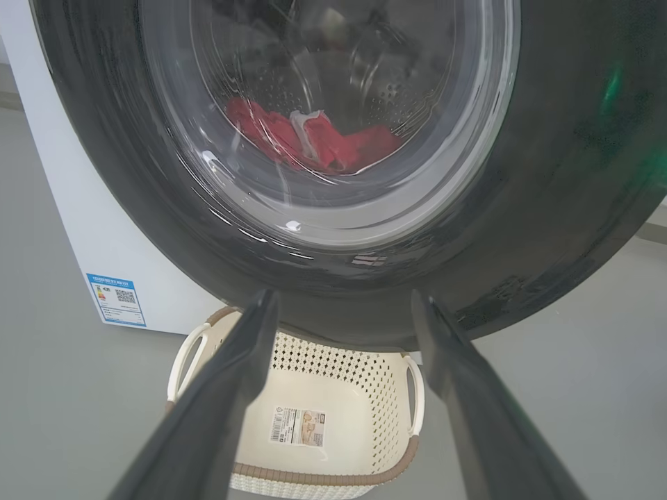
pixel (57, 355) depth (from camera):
54.4 centimetres
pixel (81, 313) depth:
61.4 centimetres
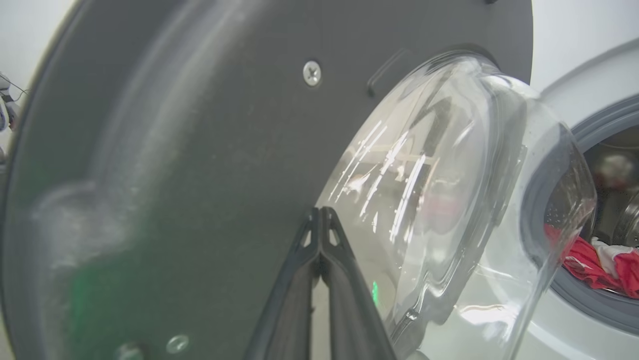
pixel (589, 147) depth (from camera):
28.4 centimetres
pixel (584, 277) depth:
38.1 centimetres
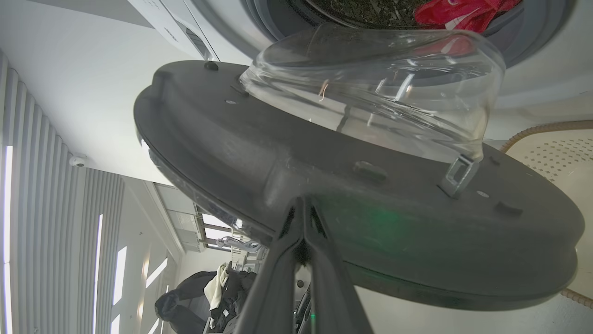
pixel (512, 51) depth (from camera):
26.0 centimetres
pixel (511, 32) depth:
24.2 centimetres
